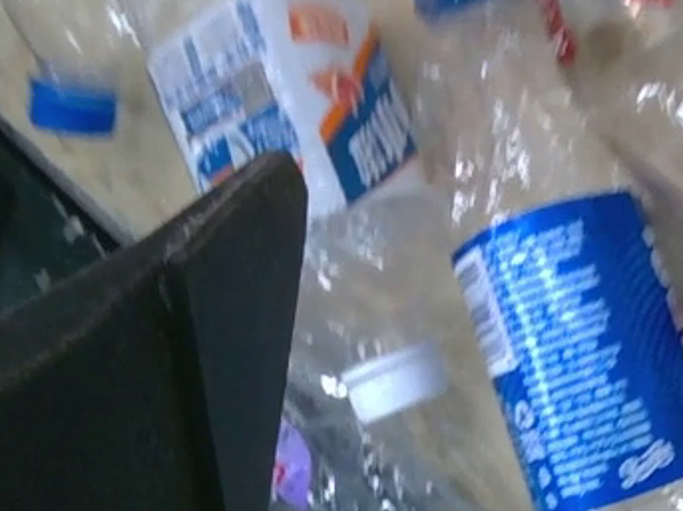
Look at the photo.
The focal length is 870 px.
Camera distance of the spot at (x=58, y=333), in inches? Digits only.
3.2
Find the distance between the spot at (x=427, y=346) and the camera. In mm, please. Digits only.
288
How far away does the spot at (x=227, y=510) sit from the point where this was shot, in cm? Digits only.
11.0
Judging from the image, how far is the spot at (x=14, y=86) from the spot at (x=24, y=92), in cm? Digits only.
0.8
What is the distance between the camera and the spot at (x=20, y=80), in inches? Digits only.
18.0
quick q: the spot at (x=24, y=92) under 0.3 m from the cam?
No.
